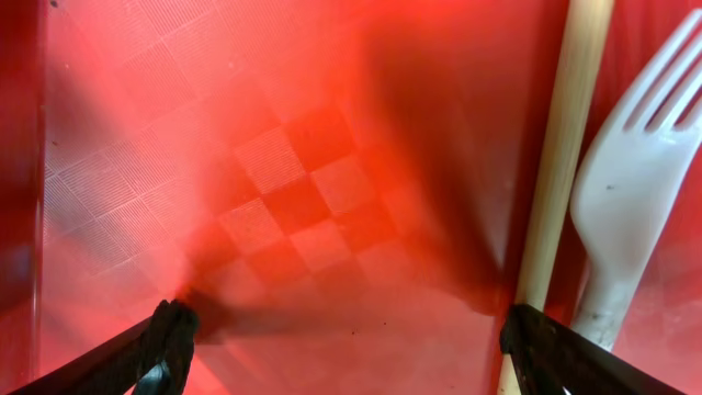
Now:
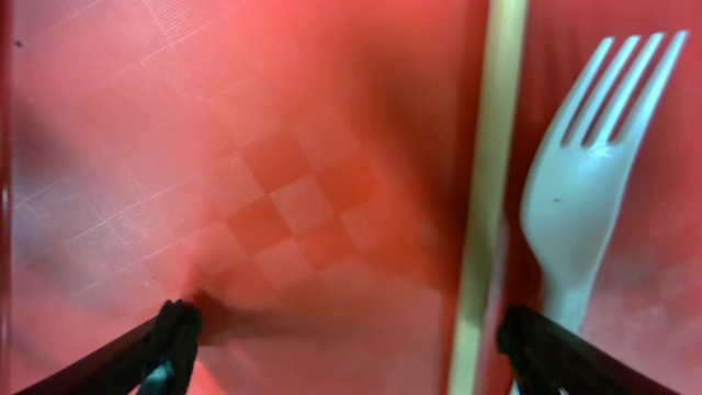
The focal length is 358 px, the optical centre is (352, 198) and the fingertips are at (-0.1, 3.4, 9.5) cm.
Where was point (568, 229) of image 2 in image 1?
[621, 218]
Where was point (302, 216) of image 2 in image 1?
[342, 197]
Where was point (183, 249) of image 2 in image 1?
[218, 227]
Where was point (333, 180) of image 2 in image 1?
[379, 159]
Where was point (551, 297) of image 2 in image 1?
[598, 288]
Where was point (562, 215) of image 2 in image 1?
[614, 203]
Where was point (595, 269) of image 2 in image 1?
[646, 260]
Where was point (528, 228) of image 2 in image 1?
[579, 215]
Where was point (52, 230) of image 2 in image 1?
[84, 205]
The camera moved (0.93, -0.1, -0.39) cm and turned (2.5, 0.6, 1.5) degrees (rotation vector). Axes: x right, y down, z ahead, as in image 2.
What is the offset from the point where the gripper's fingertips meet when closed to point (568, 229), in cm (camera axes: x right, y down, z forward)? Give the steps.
Match in image 1: (621, 218)
Lens distortion: small
Without the rotation = (621, 218) rotated by (-2.5, -0.6, -1.5) degrees = (617, 227)
Shift in x = 617 - 568 = 49 px
Pixels from centre = 617 - 352 = 265 px
Depth = (focal length · move right - pixels from centre · move ahead) / shift = (358 · 0.93 - 265 · (-0.39)) / 49 = (332.94 - (-103.35)) / 49 = 436.29 / 49 = 8.9 cm
Right of the camera = (x - centre x) · depth / focal length = (568 - 352) · 8.9 / 358 = 5.4 cm
Down from the camera = (y - centre y) · depth / focal length = (229 - 198) · 8.9 / 358 = 0.8 cm
Offset = (right, down, depth) - fingertips = (5.4, 0.8, 8.9) - (-0.1, 3.4, 9.5) = (5.5, -2.6, -0.6) cm
Would closing now pinch that exact spot? no
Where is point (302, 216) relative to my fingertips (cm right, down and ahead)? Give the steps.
Match in image 1: (342, 197)
Lens distortion: small
Without the rotation = (342, 197) rotated by (-2.5, -0.6, -1.5) degrees = (338, 213)
Shift in x = 338 - 302 = 36 px
Pixels from centre = 338 - 352 = -14 px
Depth = (focal length · move right - pixels from centre · move ahead) / shift = (358 · 0.93 - (-14) · (-0.39)) / 36 = (332.94 - 5.46) / 36 = 327.48 / 36 = 9.1 cm
Right of the camera = (x - centre x) · depth / focal length = (302 - 352) · 9.1 / 358 = -1.3 cm
Down from the camera = (y - centre y) · depth / focal length = (216 - 198) · 9.1 / 358 = 0.5 cm
Offset = (right, down, depth) - fingertips = (-1.3, 0.5, 9.1) - (-0.1, 3.4, 9.5) = (-1.2, -2.9, -0.4) cm
Would closing now pinch that exact spot? no
